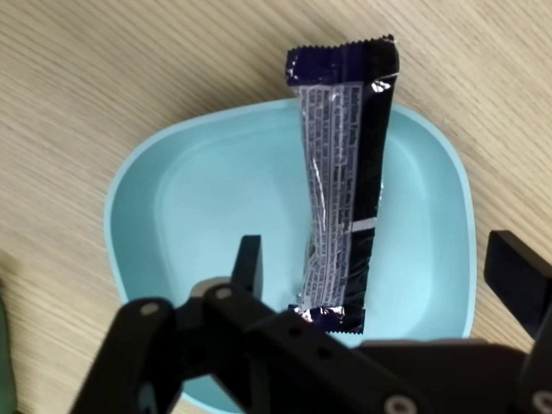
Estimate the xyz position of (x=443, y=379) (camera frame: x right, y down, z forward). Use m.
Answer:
(0.034, 0.035, 0.084)

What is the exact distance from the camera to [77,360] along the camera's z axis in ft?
0.935

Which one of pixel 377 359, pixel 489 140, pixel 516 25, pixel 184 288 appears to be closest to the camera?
pixel 377 359

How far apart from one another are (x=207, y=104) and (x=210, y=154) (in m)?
0.026

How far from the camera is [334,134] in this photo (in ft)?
0.615

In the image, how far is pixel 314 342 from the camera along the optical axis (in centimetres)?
8.9

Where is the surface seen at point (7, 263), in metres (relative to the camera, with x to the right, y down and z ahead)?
(-0.160, 0.034, 0.260)

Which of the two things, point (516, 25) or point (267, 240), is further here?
point (267, 240)

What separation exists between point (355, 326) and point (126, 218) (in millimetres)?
136

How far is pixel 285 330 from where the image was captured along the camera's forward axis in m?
0.093

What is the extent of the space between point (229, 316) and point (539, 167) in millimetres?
198

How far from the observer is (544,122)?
0.697ft

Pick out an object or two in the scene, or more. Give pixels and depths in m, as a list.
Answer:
- single dark-wrapped snack bar (335,196): 0.202 m

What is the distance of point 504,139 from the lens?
0.217 metres

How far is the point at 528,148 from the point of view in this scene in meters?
0.218

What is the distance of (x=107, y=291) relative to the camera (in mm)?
265

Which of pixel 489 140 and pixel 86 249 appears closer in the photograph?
pixel 489 140

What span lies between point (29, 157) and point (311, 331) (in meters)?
0.207
